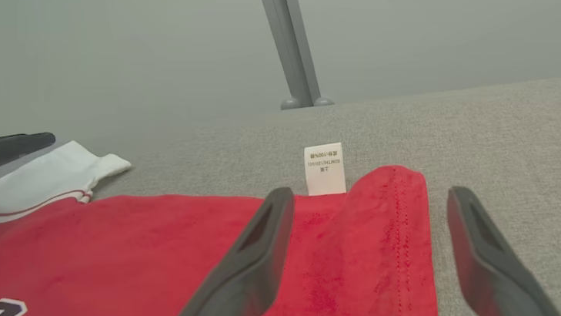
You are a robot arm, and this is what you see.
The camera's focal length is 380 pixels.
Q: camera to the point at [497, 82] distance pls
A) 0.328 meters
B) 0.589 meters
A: B
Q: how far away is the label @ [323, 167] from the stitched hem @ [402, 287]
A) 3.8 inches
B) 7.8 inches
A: A
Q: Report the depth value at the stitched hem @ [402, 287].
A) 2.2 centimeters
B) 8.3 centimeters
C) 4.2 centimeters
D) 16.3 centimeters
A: D
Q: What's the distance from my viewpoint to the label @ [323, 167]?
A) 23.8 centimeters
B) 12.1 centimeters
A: A
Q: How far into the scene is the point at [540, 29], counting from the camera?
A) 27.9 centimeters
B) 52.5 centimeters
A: B
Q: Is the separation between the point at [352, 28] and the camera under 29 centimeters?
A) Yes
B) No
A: B
